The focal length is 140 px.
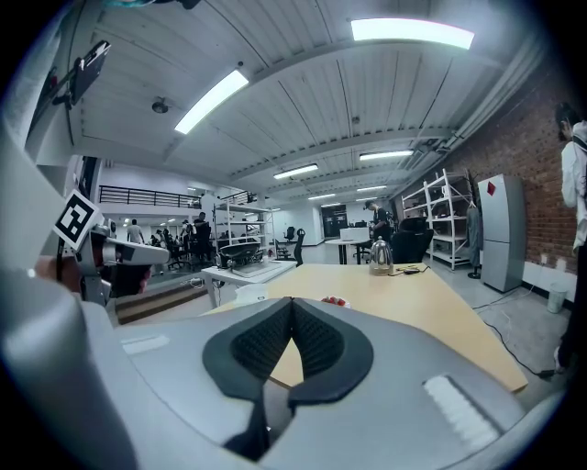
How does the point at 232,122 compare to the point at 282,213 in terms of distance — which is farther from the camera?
the point at 282,213

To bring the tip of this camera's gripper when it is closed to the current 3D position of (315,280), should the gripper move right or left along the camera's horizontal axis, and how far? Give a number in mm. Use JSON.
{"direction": "right", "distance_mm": 141}

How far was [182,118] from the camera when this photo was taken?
111.0 centimetres

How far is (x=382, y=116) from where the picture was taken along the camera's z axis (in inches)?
69.01

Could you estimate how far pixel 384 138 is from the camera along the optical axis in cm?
215.2

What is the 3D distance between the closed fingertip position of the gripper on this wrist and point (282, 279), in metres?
0.852

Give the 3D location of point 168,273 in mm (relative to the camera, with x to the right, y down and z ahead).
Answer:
(-3135, 1091, 2671)

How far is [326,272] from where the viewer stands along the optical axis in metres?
0.973

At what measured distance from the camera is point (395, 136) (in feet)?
6.742

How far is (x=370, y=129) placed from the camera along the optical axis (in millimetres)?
2163

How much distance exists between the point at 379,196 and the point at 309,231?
2989mm

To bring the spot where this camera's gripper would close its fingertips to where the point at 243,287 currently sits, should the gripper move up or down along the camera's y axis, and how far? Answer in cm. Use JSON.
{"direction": "down", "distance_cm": 17.5}

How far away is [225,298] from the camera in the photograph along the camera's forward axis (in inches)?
83.32

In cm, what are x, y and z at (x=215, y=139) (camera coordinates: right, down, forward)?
(-143.2, -166.5, 208.5)

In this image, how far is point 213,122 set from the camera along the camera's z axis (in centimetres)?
167.0

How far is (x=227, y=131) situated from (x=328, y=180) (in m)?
3.405

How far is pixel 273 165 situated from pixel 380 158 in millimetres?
2975

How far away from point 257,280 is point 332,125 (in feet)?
8.899

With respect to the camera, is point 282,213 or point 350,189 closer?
point 350,189

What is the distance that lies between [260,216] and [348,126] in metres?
3.838

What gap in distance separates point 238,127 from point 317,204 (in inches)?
159.89

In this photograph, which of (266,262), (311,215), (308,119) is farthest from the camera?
(311,215)

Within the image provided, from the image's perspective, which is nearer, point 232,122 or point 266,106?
point 266,106

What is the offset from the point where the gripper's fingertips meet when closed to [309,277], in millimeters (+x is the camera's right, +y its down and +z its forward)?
(114, 273, 796)

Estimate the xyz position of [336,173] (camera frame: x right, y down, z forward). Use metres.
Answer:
(1.415, -1.857, 4.337)

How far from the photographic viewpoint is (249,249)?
1034mm

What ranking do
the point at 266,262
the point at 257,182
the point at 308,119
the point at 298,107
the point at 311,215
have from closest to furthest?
the point at 266,262 < the point at 298,107 < the point at 308,119 < the point at 257,182 < the point at 311,215
